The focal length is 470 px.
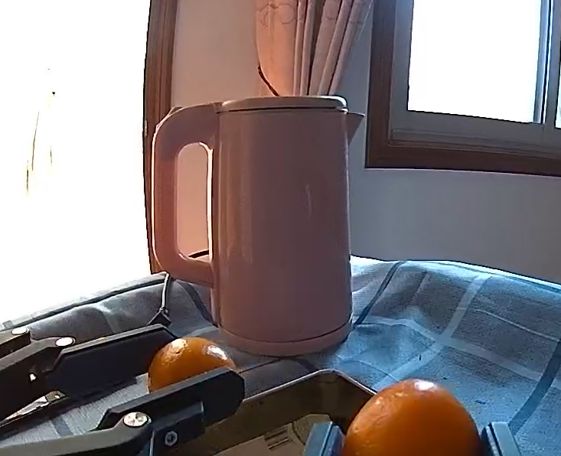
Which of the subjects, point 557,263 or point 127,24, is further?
point 557,263

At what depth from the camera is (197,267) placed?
0.45 metres

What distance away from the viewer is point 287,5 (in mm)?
982

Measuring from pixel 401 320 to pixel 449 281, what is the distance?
0.07 m

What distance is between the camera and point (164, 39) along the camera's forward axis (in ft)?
3.43

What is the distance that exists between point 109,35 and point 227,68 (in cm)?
32.3

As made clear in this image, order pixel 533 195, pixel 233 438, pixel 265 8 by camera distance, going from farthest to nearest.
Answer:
pixel 533 195 → pixel 265 8 → pixel 233 438

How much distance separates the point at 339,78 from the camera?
1.01m

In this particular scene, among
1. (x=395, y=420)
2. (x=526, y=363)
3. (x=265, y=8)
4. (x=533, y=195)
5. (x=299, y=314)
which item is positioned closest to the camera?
(x=395, y=420)

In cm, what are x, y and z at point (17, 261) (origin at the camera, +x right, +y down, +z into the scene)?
(-71.5, 5.1, 111.7)

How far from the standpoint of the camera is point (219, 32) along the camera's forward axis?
1.06 m

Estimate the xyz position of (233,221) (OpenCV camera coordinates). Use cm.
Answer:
(-4.2, -0.6, 42.2)

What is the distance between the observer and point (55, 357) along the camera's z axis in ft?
0.54

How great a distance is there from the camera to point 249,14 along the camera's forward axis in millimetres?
1056

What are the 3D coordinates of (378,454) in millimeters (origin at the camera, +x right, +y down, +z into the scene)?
(21, 53, 99)

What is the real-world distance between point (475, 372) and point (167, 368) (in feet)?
0.92

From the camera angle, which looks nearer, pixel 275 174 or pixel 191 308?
pixel 275 174

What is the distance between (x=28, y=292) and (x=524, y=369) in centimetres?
119.8

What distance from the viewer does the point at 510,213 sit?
1279mm

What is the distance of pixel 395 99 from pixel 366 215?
0.32 m

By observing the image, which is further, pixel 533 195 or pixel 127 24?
pixel 533 195

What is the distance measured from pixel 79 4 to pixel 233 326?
1.00 meters

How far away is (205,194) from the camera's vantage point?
1.15 meters
